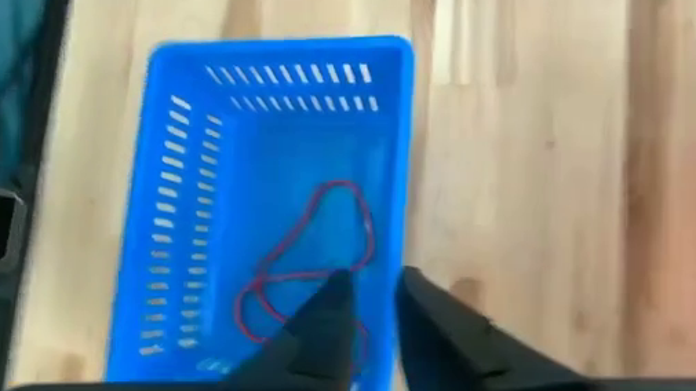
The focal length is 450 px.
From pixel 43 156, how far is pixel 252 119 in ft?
0.459

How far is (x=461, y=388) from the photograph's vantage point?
2.47 inches

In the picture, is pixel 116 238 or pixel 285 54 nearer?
pixel 285 54

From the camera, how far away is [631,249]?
0.195 meters

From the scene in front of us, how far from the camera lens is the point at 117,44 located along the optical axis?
0.879ft

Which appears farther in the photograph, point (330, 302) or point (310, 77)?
point (310, 77)

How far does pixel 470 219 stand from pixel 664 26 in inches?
4.80

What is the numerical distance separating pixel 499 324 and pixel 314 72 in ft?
0.454

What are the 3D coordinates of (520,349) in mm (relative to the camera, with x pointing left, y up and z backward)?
(-25, -23, -66)

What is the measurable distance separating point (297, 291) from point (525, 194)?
11.7 cm

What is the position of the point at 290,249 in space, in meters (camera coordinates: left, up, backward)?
(0.029, -0.027, -0.223)

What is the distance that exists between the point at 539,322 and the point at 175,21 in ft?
0.827

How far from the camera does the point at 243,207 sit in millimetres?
232

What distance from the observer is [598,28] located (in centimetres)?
21.2

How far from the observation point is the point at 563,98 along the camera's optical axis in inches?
8.29

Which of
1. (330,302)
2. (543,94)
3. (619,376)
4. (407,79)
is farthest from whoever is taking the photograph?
(543,94)

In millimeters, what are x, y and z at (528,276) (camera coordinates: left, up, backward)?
(-81, -36, -202)

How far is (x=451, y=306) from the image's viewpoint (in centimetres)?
8.2

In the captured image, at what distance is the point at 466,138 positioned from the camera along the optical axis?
0.217 m

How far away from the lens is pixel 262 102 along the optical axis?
0.223 m

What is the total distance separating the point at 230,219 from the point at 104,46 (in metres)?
0.141

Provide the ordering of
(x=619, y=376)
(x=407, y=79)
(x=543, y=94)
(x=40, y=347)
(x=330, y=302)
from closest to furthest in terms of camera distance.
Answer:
(x=330, y=302) < (x=407, y=79) < (x=619, y=376) < (x=543, y=94) < (x=40, y=347)

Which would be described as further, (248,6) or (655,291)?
(248,6)
